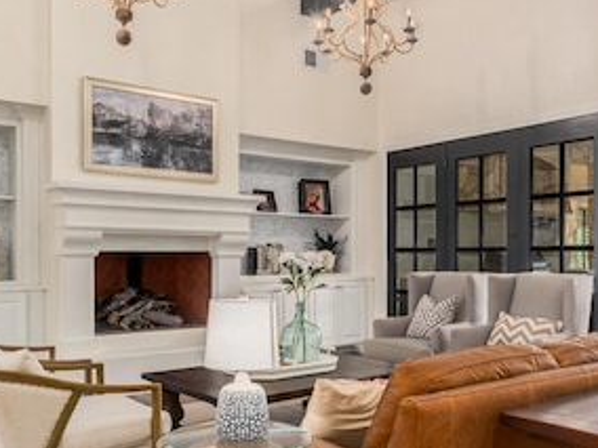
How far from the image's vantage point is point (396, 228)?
24.0ft

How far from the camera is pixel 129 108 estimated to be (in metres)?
5.51

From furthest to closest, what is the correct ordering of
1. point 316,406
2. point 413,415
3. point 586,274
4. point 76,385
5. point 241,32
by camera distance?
point 241,32 → point 586,274 → point 76,385 → point 316,406 → point 413,415

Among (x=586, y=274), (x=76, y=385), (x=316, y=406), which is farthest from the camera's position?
(x=586, y=274)

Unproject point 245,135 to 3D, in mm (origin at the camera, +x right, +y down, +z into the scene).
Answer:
(-541, -884, 6547)

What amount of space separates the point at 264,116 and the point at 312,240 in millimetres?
1722

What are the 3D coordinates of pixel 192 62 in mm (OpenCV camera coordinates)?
(-963, -1461, 5895)

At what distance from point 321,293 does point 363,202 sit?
1218mm

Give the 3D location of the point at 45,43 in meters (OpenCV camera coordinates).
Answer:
(-2.05, -1.46, 5.26)

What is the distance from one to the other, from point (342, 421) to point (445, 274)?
387cm

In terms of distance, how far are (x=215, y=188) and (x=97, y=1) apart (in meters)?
1.85

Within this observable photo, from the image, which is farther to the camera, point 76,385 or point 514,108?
point 514,108

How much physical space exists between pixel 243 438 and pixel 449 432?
0.59 meters

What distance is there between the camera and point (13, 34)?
514 cm

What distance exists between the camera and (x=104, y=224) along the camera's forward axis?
207 inches

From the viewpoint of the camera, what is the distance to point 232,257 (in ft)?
19.9

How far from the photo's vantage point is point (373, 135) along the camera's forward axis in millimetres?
7444

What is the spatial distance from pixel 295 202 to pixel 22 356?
503cm

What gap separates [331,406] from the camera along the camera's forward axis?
202 cm

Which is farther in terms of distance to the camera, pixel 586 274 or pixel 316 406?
pixel 586 274

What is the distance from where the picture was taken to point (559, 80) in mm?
5678

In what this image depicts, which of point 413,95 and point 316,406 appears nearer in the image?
point 316,406

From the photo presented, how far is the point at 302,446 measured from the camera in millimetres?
1830
